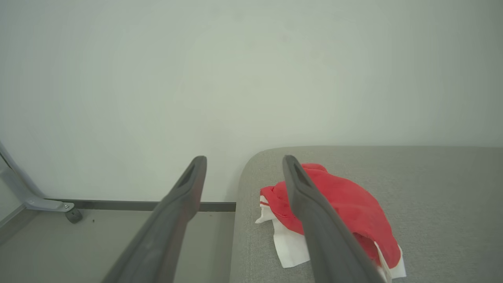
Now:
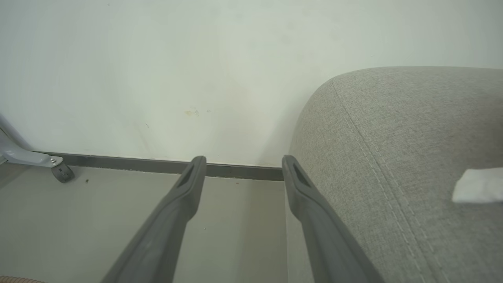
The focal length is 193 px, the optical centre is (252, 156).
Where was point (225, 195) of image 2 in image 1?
[201, 224]
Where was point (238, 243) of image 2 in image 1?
[210, 258]
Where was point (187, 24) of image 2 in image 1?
[172, 122]
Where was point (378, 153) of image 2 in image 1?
[252, 205]
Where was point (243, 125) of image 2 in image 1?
[211, 175]
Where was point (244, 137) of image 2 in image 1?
[213, 183]
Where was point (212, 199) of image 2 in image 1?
[191, 228]
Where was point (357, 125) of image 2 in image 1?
[251, 190]
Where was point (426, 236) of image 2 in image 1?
[252, 236]
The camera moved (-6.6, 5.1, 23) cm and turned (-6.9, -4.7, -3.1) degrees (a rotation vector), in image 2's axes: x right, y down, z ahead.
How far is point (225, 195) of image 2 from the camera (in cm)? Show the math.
Same point in image 1: (201, 224)
Lens distortion: small
Without the rotation = (201, 224) rotated by (6.9, 4.7, 3.1) degrees = (216, 196)
Shift in x = 216 - 225 = -9 px, too small to triangulate
Depth by eye ≈ 51.7 cm
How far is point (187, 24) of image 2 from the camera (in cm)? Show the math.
Same point in image 1: (172, 122)
Lens distortion: small
Without the rotation = (172, 122) rotated by (6.9, 4.7, 3.1) degrees = (190, 95)
Shift in y = 95 - 24 = 71 px
Pixels from centre = 95 - 156 = -61 px
Depth = (focal length * move down - pixels from centre * move ahead) / shift = (193 * 5.1 - (-61) * 23) / 71 = (984.3 - (-1403)) / 71 = 2387.3 / 71 = 33.6 cm
